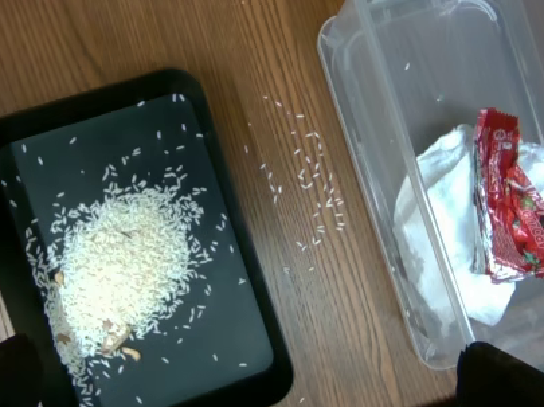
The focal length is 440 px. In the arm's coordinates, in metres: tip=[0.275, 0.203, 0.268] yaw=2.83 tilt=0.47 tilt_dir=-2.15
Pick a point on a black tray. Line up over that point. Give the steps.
Black tray: at (199, 391)
Spot straight below the gripper: (208, 243)
Offset right in the image ≈ -0.007 m
Offset up in the image ≈ -0.126 m
Image right, in the arm's axes = (cos(yaw), sin(yaw)) = (cos(2.83), sin(2.83)) = (-0.952, 0.307)
Image up, in the arm's axes = (-sin(yaw), cos(yaw)) = (-0.307, -0.952)
Move = offset right × image right + offset up × image up = -0.007 × (-0.952, 0.307) + (-0.126) × (-0.307, -0.952) = (0.045, 0.118) m
Target = tip + move = (0.275, 0.203) + (0.045, 0.118) = (0.320, 0.321) m
Distance to move = √(0.045² + 0.118²) = 0.126 m
Lined up already (within 0.02 m)? 0.126 ≥ 0.02, so no
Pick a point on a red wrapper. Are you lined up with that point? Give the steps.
Red wrapper: at (521, 246)
Spot straight below the gripper: (208, 243)
Offset right in the image ≈ 0.236 m
Offset up in the image ≈ 0.004 m
Image right, in the arm's axes = (cos(yaw), sin(yaw)) = (cos(2.83), sin(2.83)) = (-0.952, 0.307)
Image up, in the arm's axes = (-sin(yaw), cos(yaw)) = (-0.307, -0.952)
Move = offset right × image right + offset up × image up = 0.236 × (-0.952, 0.307) + 0.004 × (-0.307, -0.952) = (-0.226, 0.069) m
Target = tip + move = (0.275, 0.203) + (-0.226, 0.069) = (0.049, 0.272) m
Distance to move = √((-0.226)² + 0.069²) = 0.236 m
Lined up (within 0.02 m)? 0.236 ≥ 0.02, so no
